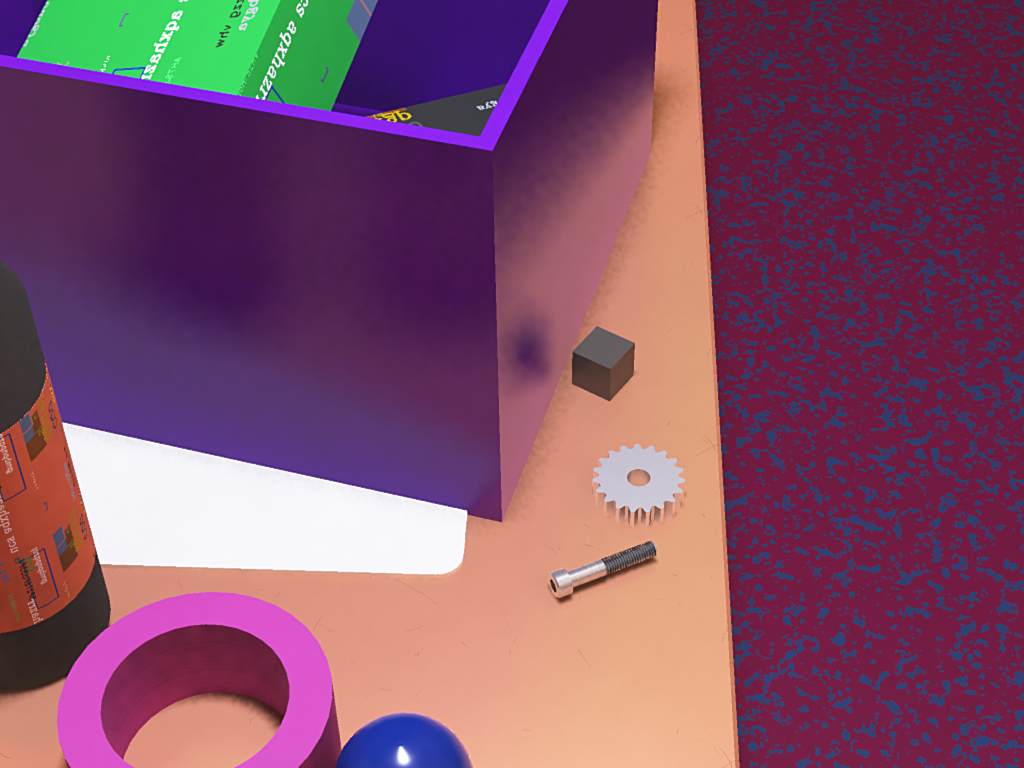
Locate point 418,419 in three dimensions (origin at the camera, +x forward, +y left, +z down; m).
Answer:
(0.821, 0.043, 0.016)

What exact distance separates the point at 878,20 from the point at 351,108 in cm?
157.4

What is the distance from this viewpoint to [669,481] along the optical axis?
858 millimetres

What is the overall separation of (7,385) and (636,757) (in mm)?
301

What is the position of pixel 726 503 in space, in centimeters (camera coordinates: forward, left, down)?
(186.4, -22.3, 12.4)

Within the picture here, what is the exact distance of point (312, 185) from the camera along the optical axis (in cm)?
74.1

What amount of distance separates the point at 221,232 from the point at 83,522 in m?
0.137

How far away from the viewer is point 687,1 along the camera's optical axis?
46.20 inches

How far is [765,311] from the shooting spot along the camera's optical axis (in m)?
2.074

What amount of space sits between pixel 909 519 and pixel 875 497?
0.142 ft

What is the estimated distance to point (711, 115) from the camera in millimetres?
2347

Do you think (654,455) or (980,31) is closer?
(654,455)

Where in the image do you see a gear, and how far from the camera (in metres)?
(638, 498), 0.850 metres

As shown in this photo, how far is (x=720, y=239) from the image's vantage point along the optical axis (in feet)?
7.111

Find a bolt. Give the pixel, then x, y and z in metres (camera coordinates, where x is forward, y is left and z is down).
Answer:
[598,568], at (0.821, -0.040, 0.084)

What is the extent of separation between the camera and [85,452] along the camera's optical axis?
34.91 inches

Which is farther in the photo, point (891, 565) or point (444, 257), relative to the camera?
point (891, 565)

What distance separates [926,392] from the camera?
197.6cm

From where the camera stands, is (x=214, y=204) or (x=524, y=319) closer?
(x=214, y=204)
